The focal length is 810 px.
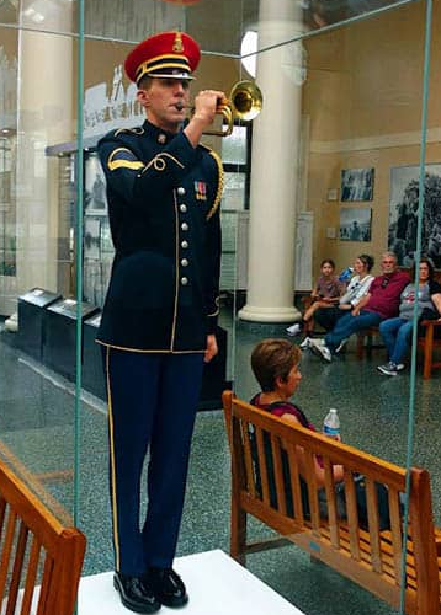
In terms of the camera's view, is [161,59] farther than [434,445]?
No

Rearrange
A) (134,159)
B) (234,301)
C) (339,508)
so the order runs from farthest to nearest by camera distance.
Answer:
(234,301), (339,508), (134,159)

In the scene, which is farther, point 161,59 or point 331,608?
point 331,608

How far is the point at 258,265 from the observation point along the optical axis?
10.3 feet

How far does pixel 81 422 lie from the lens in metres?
2.12

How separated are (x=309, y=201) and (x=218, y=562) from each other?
130 centimetres

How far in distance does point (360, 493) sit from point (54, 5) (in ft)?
6.12

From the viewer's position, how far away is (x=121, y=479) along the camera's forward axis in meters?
2.31

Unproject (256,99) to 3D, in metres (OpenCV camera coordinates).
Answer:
(0.12, -0.71, 2.74)

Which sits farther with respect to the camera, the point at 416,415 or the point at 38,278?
the point at 416,415

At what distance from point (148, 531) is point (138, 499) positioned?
153 mm

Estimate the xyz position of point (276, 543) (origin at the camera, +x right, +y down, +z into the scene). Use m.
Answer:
(0.21, 0.88, 3.03)

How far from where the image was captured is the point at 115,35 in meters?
2.29

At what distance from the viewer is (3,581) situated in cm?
195

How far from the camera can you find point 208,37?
2.60 meters

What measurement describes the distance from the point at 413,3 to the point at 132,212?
1.04 meters

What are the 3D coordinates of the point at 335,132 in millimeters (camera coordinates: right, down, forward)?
(392, -598, 2748)

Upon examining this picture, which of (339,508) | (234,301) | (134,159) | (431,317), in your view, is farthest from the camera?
(431,317)

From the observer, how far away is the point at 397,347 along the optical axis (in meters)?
2.49

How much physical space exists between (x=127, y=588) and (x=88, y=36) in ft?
5.03

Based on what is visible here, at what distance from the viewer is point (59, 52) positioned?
82.2 inches

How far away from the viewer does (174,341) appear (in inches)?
89.1

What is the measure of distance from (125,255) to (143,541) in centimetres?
88
